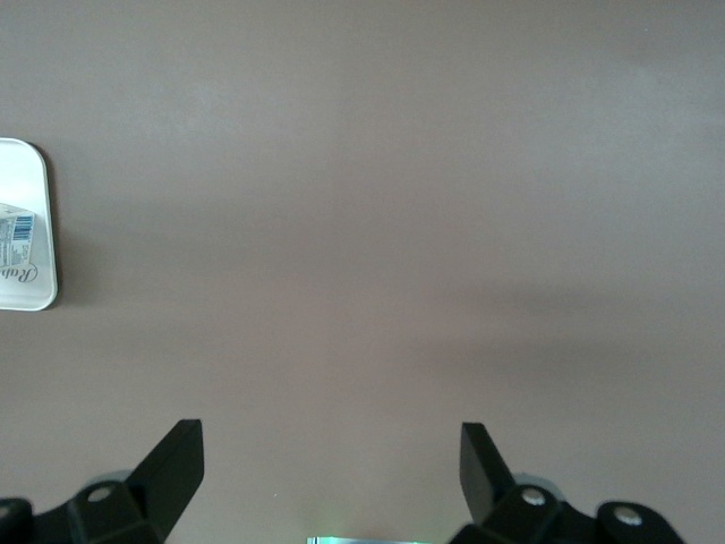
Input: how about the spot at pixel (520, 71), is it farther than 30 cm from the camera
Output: yes
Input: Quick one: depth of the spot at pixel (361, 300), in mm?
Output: Approximately 577 mm.
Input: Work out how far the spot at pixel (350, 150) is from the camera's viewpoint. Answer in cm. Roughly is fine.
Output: Roughly 54 cm.
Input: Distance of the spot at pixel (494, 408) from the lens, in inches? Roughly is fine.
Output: That's 24 in.
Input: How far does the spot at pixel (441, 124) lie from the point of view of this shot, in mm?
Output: About 531 mm.
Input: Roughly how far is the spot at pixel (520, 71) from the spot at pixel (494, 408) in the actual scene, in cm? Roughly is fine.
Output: ~43 cm
